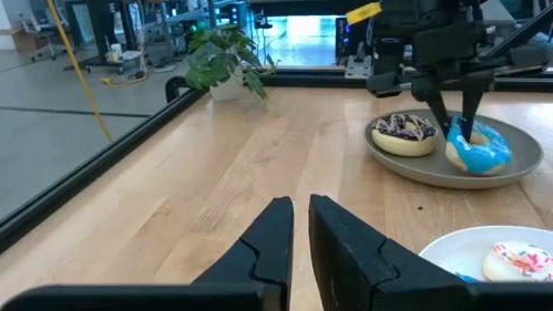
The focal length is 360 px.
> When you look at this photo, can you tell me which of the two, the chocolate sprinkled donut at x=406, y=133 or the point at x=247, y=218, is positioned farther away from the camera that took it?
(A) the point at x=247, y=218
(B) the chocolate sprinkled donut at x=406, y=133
B
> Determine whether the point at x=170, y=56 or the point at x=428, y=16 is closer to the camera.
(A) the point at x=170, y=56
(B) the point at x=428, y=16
B
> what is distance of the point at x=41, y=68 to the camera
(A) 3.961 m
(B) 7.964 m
A
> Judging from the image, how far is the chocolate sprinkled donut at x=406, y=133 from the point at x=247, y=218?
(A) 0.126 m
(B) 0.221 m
B
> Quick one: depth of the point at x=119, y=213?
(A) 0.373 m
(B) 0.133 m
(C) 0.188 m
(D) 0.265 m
A
